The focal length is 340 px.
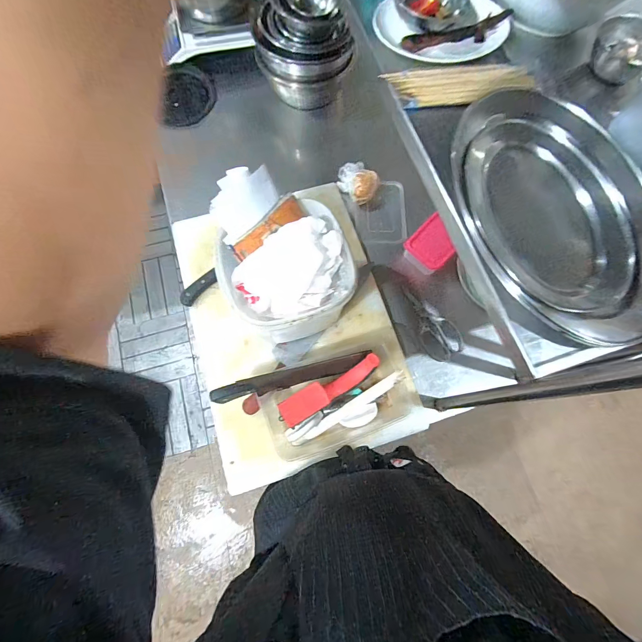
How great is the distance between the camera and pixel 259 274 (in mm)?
565

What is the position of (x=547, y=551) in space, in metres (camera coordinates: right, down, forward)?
(0.871, 0.889, 1.296)

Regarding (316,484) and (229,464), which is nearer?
(316,484)

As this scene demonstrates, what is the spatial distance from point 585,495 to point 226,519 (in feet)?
4.747

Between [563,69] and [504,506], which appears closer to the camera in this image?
[563,69]

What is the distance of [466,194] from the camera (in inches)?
17.11

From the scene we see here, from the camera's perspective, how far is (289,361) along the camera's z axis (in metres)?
0.676

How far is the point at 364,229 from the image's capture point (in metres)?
0.804

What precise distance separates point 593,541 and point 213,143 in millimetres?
1973

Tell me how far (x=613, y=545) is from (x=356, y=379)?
1467mm

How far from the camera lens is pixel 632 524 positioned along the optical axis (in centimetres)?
134.9

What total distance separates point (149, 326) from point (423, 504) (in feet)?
4.782

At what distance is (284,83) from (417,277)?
61.5 centimetres

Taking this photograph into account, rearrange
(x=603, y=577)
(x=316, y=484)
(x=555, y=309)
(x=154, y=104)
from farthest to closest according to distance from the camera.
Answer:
(x=603, y=577)
(x=154, y=104)
(x=316, y=484)
(x=555, y=309)

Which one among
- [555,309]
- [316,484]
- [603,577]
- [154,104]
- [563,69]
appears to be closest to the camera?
[555,309]

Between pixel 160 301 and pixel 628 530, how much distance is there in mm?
2157

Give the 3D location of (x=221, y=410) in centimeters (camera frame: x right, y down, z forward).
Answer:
(-19.0, 17.0, 64.1)

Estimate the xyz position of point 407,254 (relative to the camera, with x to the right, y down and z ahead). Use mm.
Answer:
(199, -152, 772)

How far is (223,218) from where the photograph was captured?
547mm

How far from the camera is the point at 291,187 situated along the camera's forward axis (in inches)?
42.62

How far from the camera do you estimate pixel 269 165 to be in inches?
41.84

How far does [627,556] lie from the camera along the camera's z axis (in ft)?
4.214

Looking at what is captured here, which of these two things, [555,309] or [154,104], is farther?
[154,104]
